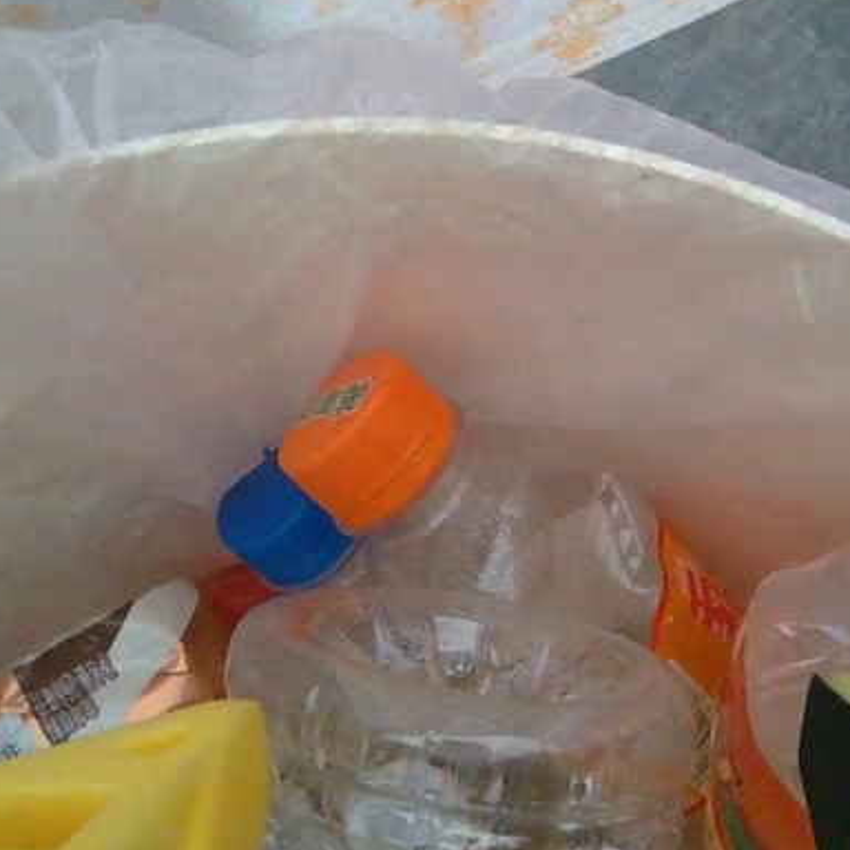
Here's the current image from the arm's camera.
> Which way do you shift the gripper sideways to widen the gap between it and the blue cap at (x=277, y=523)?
right
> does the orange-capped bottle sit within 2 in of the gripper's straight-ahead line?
yes
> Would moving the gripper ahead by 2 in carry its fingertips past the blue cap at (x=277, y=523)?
no
